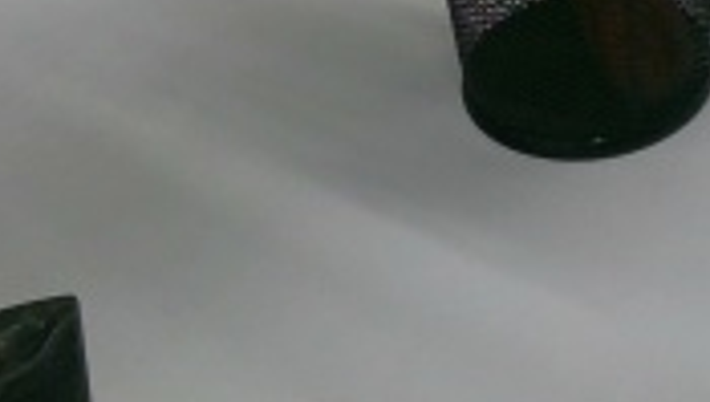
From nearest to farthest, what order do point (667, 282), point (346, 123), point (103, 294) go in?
point (667, 282) < point (103, 294) < point (346, 123)

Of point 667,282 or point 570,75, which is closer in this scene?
point 667,282

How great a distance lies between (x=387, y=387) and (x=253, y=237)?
0.076m

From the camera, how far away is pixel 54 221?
0.311 m

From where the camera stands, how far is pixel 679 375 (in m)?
0.206

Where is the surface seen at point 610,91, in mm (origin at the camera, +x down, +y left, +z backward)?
(-32, -75, -253)

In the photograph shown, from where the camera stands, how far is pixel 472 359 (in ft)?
0.739

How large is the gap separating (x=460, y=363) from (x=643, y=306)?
0.050m

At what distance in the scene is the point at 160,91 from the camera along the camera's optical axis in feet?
1.153

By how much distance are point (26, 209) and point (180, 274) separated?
0.078 meters

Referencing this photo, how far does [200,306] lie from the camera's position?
10.40 inches

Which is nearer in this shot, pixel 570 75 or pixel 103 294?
pixel 570 75

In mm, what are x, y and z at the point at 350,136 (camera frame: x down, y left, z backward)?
(-21, 0, -302)

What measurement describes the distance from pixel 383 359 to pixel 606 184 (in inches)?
3.33

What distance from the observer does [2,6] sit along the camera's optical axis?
435mm

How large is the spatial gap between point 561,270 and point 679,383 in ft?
0.156

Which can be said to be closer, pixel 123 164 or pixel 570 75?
pixel 570 75

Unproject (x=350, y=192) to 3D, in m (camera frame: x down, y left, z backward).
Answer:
(-0.002, 0.000, -0.283)

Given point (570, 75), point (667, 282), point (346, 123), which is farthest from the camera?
point (346, 123)

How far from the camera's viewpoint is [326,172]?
29.2 cm

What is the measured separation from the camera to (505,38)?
248mm

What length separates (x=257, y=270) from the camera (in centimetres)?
26.9

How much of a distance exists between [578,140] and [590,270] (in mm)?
46
